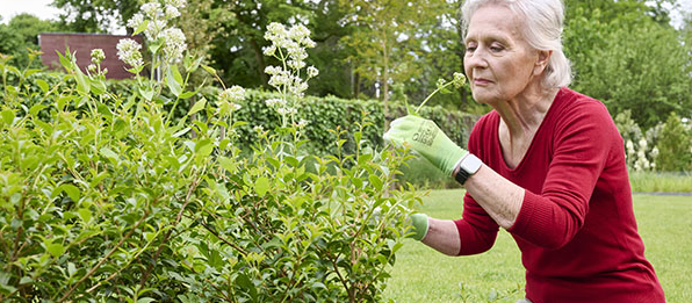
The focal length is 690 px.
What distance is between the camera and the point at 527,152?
2679 mm

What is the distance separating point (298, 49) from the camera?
228cm

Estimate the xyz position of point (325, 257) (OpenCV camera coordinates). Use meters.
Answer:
(-0.05, 0.26, 1.70)

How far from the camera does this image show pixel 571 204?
2.19 m

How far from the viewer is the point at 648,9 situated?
4360cm

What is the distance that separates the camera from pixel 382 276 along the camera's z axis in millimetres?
1687

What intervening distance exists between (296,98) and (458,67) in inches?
1419

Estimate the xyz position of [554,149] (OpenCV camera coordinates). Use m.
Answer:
(0.75, -0.01, 2.52)

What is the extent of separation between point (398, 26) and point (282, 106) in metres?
14.2

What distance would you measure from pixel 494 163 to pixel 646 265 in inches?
26.9

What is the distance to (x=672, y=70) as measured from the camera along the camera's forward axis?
31519 millimetres

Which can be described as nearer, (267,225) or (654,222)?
(267,225)

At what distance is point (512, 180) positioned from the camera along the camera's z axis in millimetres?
2762

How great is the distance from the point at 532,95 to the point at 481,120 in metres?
0.38

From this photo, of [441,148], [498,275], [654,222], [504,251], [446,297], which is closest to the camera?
[441,148]

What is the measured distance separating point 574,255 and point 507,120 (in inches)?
22.2

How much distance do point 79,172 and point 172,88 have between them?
34 cm

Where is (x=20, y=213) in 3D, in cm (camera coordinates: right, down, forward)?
(-61, 12, 125)

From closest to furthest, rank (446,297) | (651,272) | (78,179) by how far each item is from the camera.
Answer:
(78,179)
(651,272)
(446,297)

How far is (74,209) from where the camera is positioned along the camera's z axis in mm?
1545

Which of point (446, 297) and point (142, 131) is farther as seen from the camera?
point (446, 297)

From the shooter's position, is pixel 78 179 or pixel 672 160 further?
pixel 672 160

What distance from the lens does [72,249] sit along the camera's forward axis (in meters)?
1.42
